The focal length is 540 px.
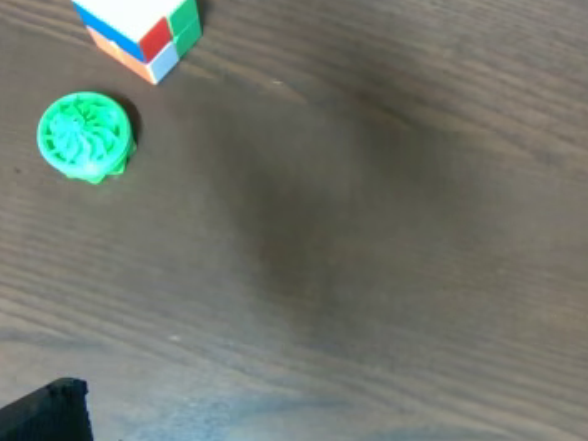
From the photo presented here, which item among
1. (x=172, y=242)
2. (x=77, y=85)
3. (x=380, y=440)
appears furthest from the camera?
(x=77, y=85)

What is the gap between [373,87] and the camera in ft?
1.214

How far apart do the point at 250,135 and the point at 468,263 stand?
16.4 cm

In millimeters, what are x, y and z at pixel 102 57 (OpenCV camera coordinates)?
(-125, -108, 368)

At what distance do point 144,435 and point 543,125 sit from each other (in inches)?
12.83

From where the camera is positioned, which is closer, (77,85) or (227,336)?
(227,336)

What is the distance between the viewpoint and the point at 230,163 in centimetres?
35.2

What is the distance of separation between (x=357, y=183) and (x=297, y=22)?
0.410 feet

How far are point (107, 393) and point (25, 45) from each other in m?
0.230

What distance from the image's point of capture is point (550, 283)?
340 mm

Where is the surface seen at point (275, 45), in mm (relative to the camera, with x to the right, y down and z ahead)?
(-12, -120, 375)

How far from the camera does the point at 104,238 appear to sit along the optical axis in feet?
1.107

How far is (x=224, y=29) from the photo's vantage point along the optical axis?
14.82 inches

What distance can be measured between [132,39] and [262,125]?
9.3cm

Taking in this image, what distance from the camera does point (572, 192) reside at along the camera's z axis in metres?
0.357

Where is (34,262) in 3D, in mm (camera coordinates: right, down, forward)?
(-153, 25, 333)

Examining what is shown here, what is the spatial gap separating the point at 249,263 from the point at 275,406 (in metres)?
0.086

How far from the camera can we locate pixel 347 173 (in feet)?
1.160

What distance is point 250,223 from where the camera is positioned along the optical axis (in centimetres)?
34.3

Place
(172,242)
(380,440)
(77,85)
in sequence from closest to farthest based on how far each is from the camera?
(380,440), (172,242), (77,85)

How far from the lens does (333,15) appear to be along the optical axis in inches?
15.07

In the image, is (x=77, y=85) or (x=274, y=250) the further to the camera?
(x=77, y=85)
